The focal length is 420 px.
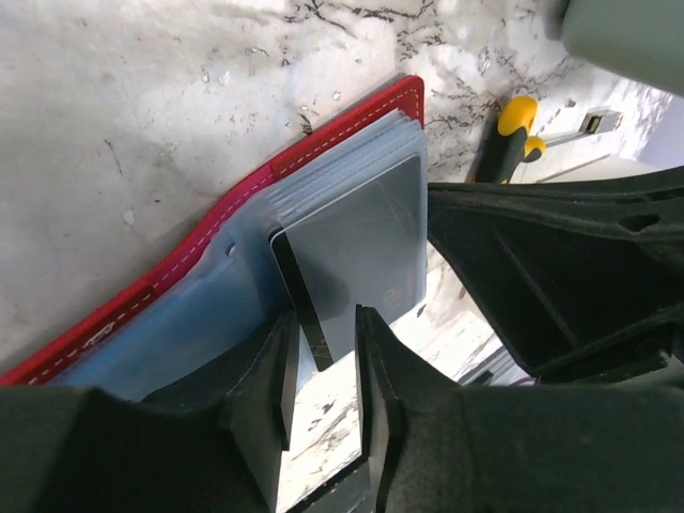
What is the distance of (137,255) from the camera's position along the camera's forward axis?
100 millimetres

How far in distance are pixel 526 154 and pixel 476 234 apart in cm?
8.6

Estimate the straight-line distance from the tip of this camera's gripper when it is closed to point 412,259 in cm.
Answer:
4.1

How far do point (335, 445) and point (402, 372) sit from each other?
0.208 metres

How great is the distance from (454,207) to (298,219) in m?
0.065

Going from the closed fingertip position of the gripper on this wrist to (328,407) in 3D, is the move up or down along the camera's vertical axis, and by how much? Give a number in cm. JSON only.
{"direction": "down", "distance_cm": 6.2}

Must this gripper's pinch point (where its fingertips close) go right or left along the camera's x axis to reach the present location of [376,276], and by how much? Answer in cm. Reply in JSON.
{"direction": "right", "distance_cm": 1.8}

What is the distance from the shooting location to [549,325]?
149 mm

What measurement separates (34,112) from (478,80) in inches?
5.98

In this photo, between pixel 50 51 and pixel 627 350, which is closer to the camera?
pixel 50 51

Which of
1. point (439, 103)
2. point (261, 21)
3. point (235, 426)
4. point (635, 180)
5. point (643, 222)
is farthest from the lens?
point (439, 103)

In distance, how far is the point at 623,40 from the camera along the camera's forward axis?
0.167 m

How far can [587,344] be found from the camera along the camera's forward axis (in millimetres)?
133

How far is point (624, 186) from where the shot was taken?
0.435 ft

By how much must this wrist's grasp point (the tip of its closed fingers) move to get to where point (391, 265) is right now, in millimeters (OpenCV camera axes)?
(24, -17, 8)

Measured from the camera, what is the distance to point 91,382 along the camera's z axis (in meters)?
0.098

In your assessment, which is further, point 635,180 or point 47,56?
point 635,180

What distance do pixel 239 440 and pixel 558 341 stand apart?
122 millimetres

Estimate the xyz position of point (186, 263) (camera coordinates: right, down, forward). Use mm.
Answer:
(-41, 0, 107)

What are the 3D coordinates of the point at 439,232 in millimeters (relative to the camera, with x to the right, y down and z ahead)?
(36, -11, 163)

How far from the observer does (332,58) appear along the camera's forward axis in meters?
0.111

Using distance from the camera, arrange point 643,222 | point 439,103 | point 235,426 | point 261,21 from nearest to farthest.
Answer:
point 235,426 → point 261,21 → point 643,222 → point 439,103

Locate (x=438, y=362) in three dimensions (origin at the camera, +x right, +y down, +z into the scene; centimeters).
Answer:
(7.7, 8.4, 34.8)

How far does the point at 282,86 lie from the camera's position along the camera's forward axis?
0.105 m

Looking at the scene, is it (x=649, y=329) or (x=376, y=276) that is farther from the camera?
(x=376, y=276)

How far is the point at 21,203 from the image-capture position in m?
0.077

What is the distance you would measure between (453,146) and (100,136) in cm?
14.0
